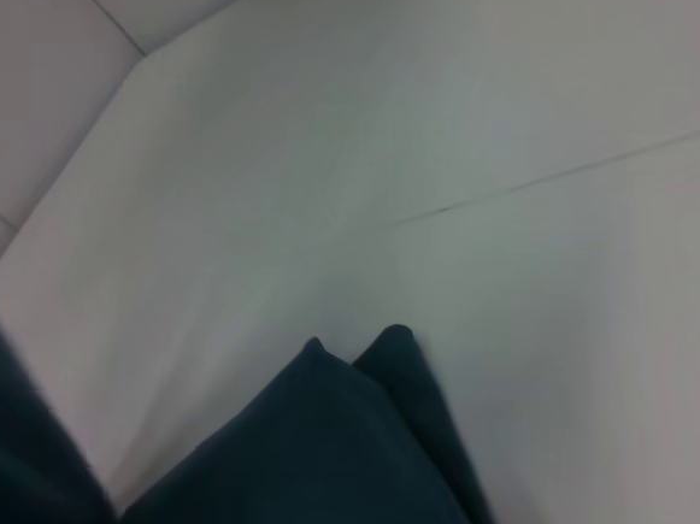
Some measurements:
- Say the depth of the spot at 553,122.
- 0.438 metres or so.
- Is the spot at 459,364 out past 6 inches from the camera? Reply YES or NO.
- YES
